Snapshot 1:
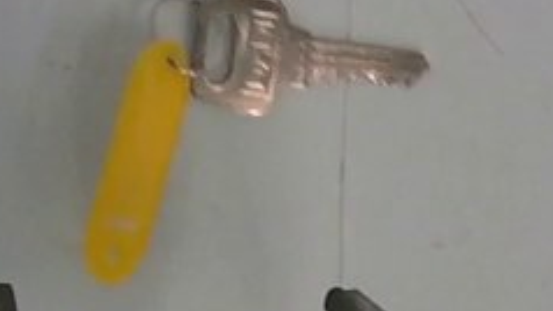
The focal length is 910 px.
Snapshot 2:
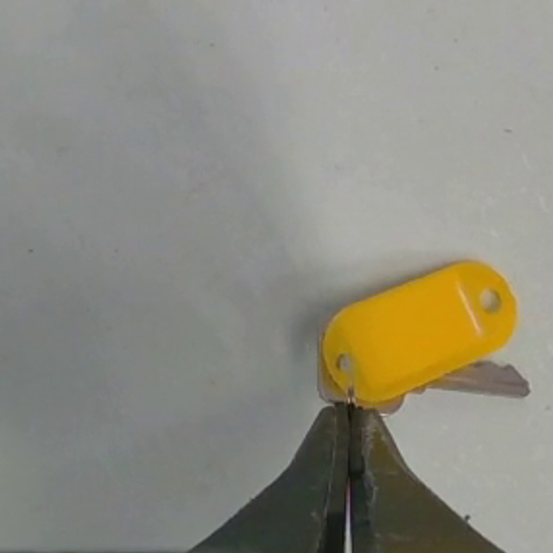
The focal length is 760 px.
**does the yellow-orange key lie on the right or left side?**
Right.

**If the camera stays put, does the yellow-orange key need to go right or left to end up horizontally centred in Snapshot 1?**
Right.

